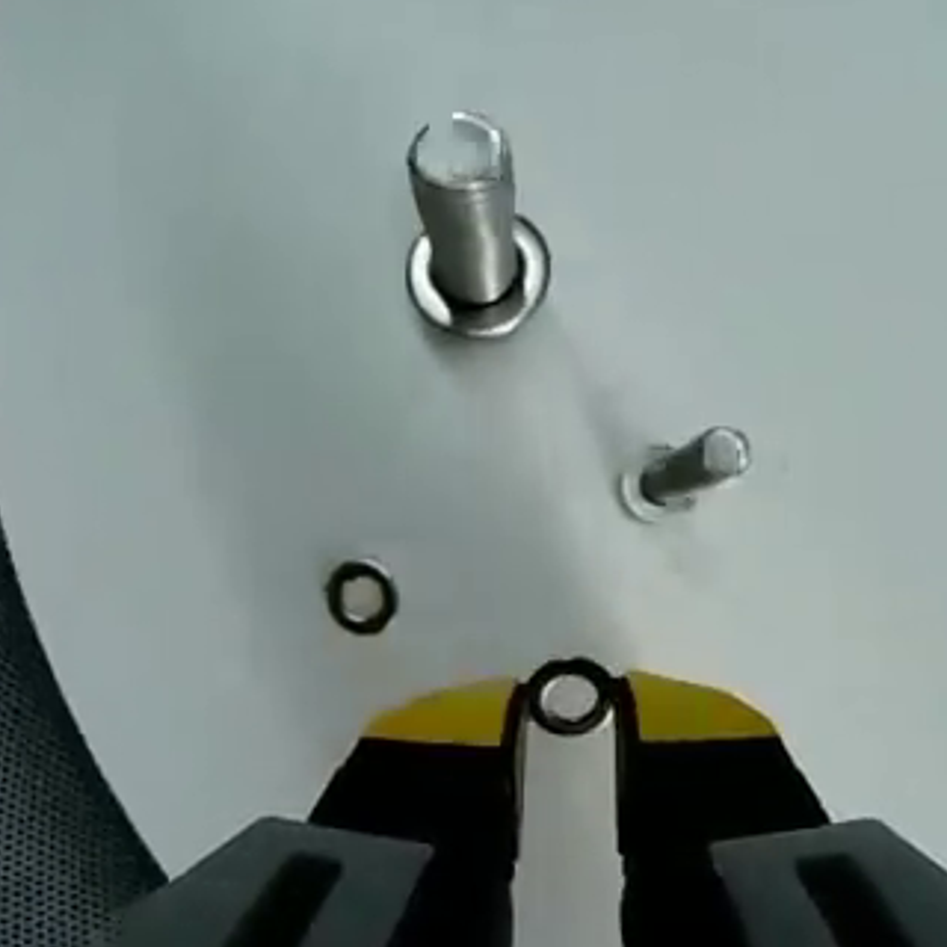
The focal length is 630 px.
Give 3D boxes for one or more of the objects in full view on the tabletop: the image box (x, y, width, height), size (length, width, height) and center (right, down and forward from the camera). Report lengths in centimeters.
small metal bolt: [621, 426, 131, 95], [1.4, 1.2, 5.9], [4.2, 0.2, 12.7] cm

